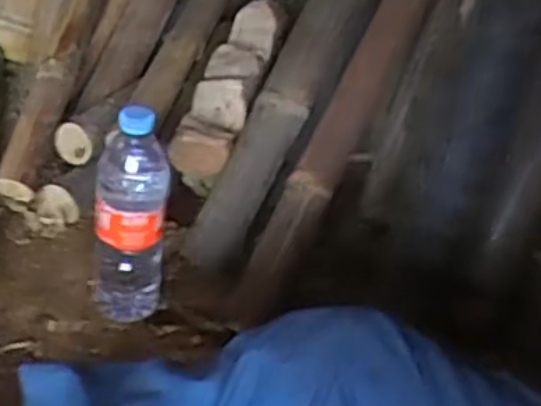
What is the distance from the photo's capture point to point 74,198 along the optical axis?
94.9 centimetres

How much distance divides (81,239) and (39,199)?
0.081 metres

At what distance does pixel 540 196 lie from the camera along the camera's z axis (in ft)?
2.779

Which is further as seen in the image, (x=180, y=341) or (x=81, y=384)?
(x=180, y=341)

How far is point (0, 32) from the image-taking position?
1.189 meters

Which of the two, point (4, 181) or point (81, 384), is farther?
point (4, 181)

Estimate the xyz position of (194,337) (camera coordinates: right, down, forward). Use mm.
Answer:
(-78, 135, 836)

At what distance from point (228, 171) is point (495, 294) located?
0.945ft

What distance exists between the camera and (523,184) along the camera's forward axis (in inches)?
33.38

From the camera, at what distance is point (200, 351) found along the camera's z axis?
818mm

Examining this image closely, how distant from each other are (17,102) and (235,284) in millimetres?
536

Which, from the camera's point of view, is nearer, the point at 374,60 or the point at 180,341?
the point at 180,341

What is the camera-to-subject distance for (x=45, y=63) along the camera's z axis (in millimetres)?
1029

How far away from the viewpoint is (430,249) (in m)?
0.818

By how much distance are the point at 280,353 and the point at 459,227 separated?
1.071ft

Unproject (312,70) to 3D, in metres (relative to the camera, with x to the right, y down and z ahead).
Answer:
(0.041, -0.138, 0.882)

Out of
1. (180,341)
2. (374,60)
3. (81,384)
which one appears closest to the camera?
(81,384)

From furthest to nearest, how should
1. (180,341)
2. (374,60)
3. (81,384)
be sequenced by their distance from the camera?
1. (374,60)
2. (180,341)
3. (81,384)

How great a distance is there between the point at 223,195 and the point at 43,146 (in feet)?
0.848

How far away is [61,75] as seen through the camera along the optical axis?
102.5 cm

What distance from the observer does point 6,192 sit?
96.0 centimetres

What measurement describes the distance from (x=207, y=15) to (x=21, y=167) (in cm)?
35.3

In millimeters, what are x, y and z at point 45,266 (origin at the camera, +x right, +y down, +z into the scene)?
(-252, 71, 904)
